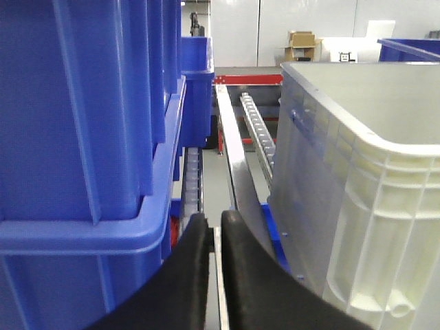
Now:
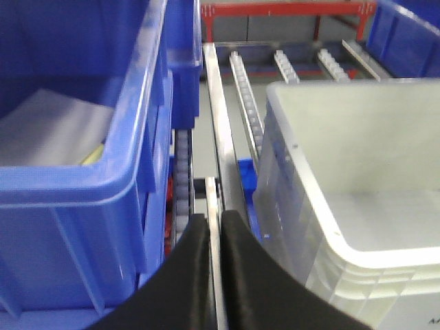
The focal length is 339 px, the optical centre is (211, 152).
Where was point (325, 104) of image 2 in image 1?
[342, 86]
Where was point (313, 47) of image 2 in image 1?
hidden
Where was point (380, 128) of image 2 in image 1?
[401, 117]
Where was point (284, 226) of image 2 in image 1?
[306, 192]
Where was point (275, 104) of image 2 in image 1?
[290, 74]
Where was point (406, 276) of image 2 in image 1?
out of view
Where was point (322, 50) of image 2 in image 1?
hidden
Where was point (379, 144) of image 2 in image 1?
[401, 135]
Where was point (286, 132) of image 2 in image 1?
[304, 87]
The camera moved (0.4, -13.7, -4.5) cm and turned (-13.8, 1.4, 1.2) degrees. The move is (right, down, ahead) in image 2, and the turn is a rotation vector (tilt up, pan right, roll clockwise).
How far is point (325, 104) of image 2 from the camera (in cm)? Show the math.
Same point in image 1: (342, 86)
Lens distortion: small
With the camera's turn undone = (342, 86) rotated by (13.8, -1.4, -1.2) degrees = (340, -7)
Disparity in y = -7 - 104 = -111 px
Pixels from centre = -7 - 152 = -159 px
Depth = (focal length × move down - pixels from centre × move ahead) / disparity = (339 × (-13.7) - (-159) × (-4.5)) / (-111) = (-4644.3 - 715.5) / (-111) = -5359.8 / (-111) = 48.3 cm
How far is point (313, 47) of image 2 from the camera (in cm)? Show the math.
Same point in image 1: hidden, so can't triangulate
Estimated depth ≈ 101.3 cm
